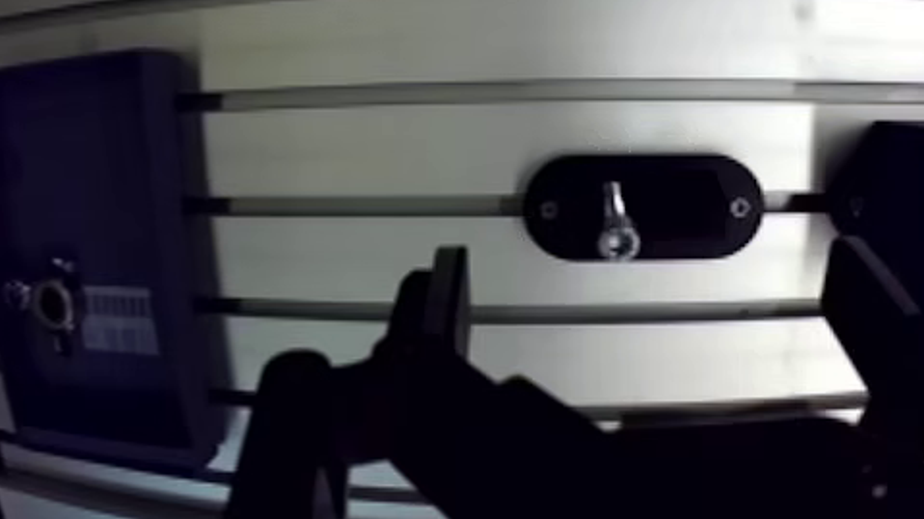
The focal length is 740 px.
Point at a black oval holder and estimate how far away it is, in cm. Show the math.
Location: (691, 205)
Endpoints: (519, 207), (764, 207)
Apparent size = 764 - 519 = 245 px
Actual size ≈ 10.6 cm
Depth = focal length · actual size / apparent size = 740 · 10.6 / 245 = 32.0 cm
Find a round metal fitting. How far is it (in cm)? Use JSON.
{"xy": [51, 300], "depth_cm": 33.8}
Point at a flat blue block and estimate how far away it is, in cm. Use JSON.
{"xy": [91, 253], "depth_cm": 33.6}
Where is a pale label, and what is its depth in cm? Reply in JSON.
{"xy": [122, 323], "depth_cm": 33.9}
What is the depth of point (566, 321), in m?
0.333
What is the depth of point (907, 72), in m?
0.306
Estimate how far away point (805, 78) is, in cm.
31.0
